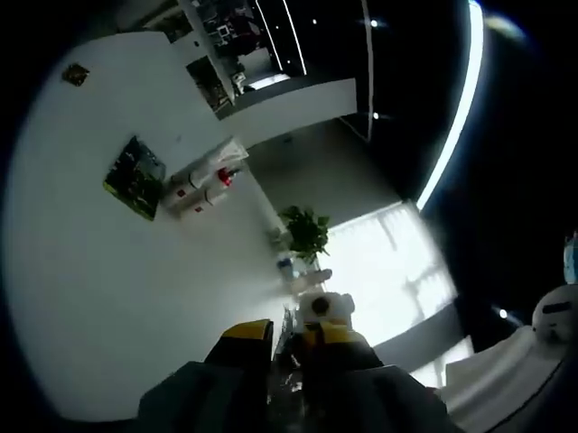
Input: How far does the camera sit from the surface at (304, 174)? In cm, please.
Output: 296.0 cm
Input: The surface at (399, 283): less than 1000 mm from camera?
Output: No
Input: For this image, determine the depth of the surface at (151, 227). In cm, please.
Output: 25.5 cm
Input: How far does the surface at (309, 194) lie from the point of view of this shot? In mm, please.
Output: 2831 mm
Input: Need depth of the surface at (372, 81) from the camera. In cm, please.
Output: 184.0 cm
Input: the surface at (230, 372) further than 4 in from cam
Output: No
